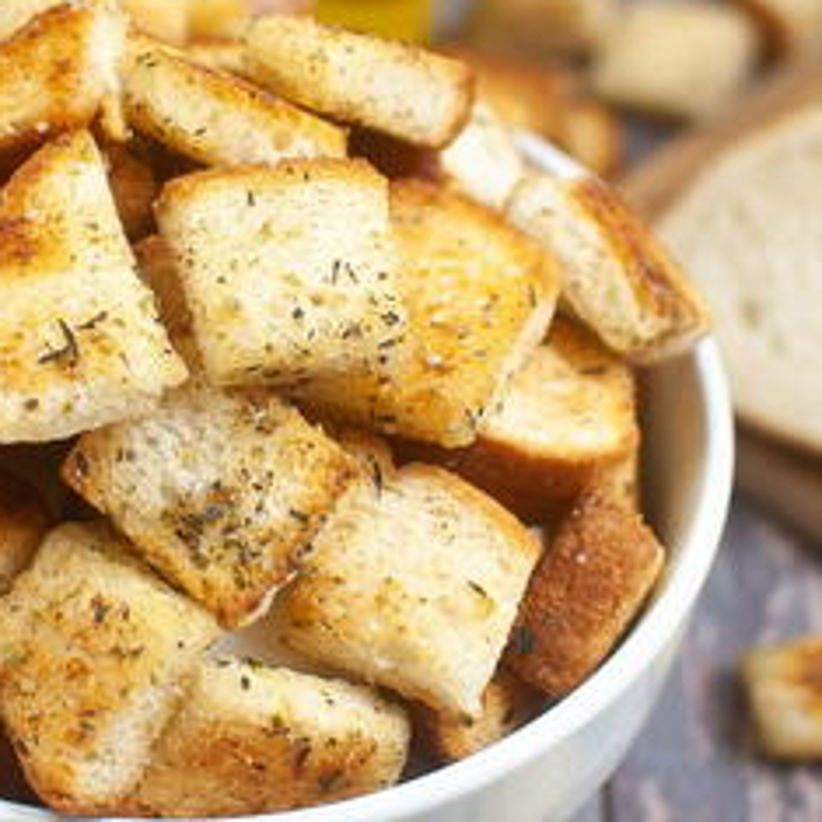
Calculate the distance from the bowl of croutons seen at (x=169, y=480) to the golden crouton seen at (x=47, y=302). Reply in plain English.
A straight line from the bowl of croutons seen at (x=169, y=480) to the golden crouton seen at (x=47, y=302) would be 2.3 centimeters long.
